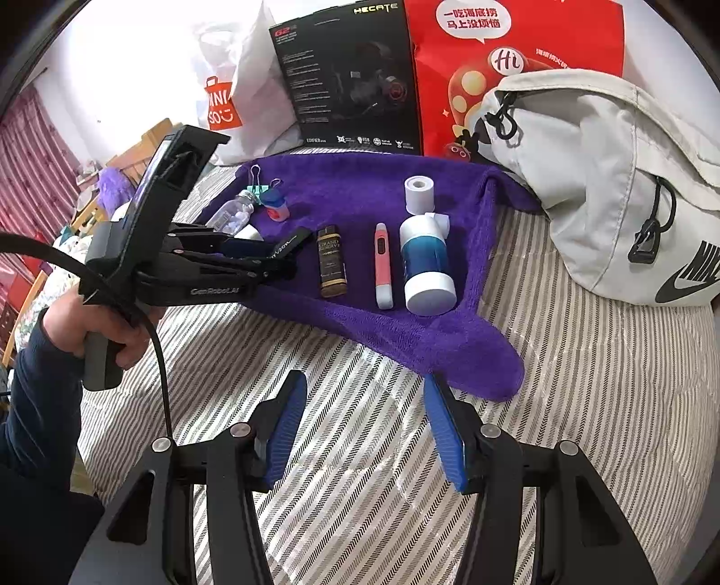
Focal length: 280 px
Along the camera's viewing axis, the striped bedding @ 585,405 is 14 cm out.
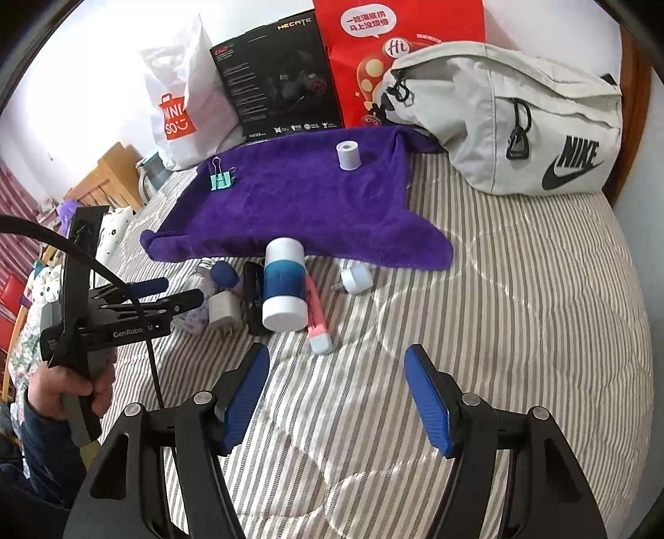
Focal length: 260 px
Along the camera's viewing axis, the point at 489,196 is 26 cm out.
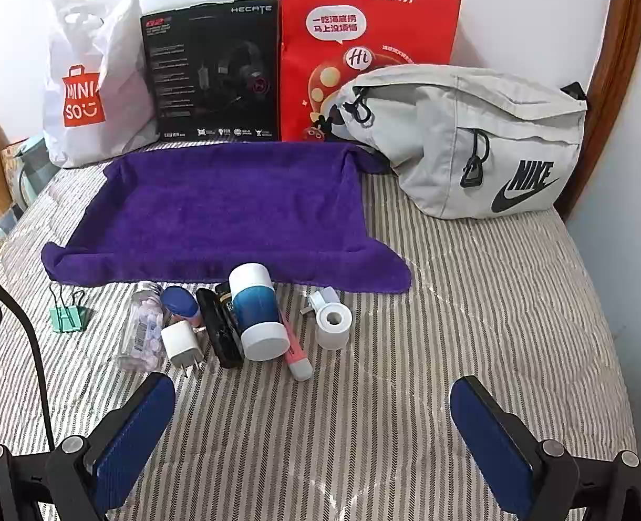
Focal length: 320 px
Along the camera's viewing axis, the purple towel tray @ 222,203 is 38 cm out.
